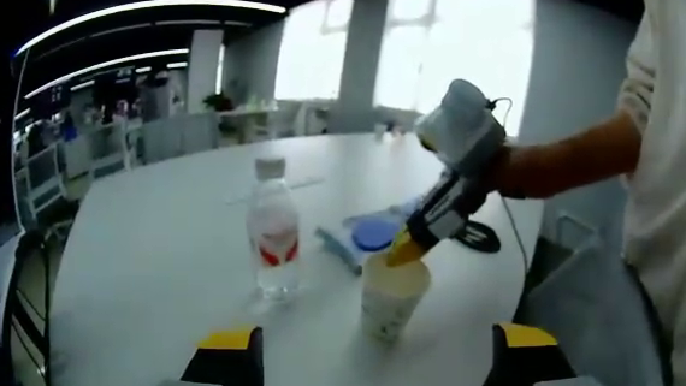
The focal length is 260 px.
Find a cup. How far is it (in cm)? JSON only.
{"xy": [392, 298], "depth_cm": 22.5}
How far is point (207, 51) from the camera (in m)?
3.637
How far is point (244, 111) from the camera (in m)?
2.883
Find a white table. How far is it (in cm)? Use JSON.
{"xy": [167, 261], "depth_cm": 31.3}
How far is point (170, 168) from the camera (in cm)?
68.8
